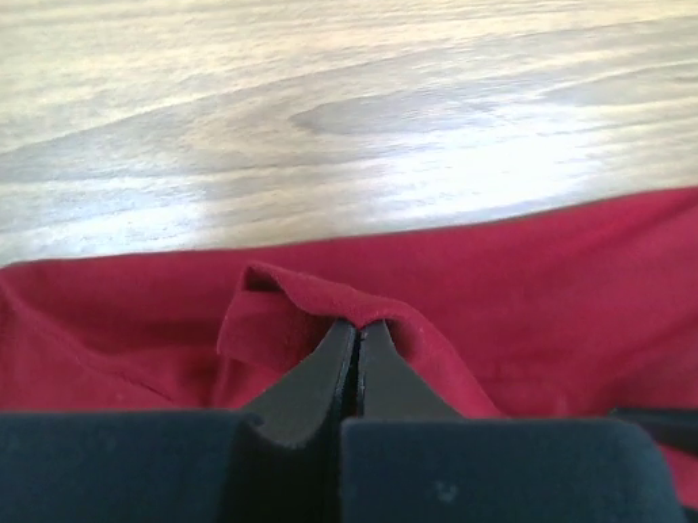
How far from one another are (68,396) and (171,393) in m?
0.038

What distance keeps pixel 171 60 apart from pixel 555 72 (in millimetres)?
164

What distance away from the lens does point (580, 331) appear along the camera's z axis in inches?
9.89

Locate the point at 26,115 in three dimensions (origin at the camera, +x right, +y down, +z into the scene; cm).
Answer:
(-11.6, -5.3, 19.7)

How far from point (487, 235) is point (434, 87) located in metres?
0.069

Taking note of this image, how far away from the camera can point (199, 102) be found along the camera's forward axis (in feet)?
0.680

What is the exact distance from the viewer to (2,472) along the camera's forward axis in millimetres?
33

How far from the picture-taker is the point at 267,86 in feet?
0.693

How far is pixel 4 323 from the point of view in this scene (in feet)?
0.667

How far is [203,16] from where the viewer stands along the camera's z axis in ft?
0.668

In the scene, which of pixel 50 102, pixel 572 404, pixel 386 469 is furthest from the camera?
pixel 572 404

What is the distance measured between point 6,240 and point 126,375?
66 millimetres

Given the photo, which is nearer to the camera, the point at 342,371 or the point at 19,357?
the point at 342,371

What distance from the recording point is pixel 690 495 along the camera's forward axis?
0.851ft

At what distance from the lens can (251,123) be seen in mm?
212

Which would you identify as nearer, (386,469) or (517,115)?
(386,469)

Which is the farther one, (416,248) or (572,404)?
(572,404)

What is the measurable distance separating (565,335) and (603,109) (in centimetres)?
10.9

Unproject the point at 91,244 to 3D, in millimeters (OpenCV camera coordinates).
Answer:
(-97, -6, 207)

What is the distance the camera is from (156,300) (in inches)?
8.27

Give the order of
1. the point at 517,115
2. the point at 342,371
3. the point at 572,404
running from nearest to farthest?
the point at 342,371, the point at 517,115, the point at 572,404

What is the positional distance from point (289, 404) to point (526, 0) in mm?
218

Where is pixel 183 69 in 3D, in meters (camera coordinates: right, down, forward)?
(-0.063, -0.073, 0.205)
